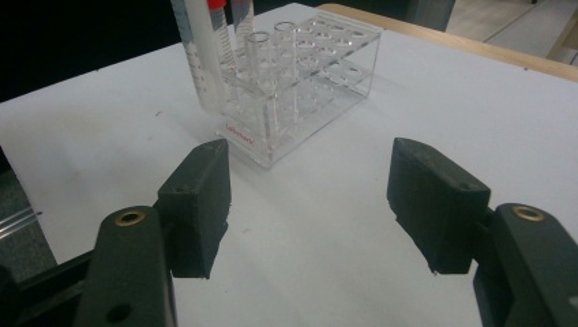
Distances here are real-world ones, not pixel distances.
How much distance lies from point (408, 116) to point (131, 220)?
0.945 ft

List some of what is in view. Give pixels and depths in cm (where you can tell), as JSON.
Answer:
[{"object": "red-capped tube", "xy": [211, 41], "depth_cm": 22.2}, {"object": "clear rack", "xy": [300, 85]}]

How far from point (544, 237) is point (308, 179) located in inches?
7.41

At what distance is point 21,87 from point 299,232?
55.0 centimetres

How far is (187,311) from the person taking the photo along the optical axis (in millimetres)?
174

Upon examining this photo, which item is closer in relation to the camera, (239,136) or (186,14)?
(186,14)

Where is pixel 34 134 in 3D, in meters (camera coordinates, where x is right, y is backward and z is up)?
(-0.258, -0.299, 0.030)

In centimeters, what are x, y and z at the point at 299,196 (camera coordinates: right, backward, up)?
(0.8, -23.2, -2.6)

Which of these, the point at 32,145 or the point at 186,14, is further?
the point at 32,145

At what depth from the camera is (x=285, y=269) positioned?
190 mm

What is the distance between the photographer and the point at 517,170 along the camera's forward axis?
9.63 inches

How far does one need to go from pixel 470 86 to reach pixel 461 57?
0.244 ft

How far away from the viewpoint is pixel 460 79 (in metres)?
0.351

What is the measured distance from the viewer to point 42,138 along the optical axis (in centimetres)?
29.4

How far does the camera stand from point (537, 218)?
66 millimetres

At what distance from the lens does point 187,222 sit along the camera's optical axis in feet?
0.237

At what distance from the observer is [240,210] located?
0.736 ft

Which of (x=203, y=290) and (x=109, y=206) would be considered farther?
(x=109, y=206)
